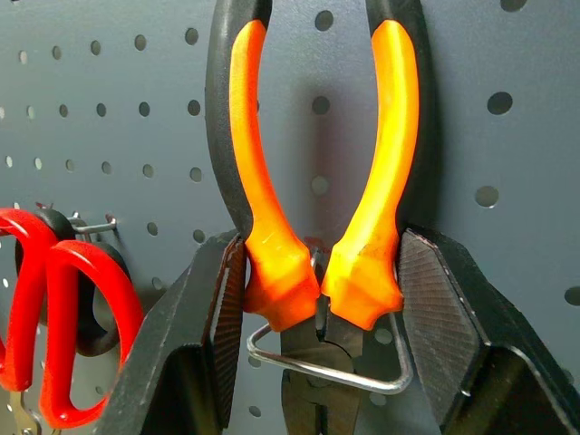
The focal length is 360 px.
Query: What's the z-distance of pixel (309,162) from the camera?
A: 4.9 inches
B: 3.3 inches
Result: A: 4.9 inches
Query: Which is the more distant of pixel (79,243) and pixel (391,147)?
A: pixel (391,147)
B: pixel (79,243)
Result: B: pixel (79,243)
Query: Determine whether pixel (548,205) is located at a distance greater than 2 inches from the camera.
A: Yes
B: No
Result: A: Yes
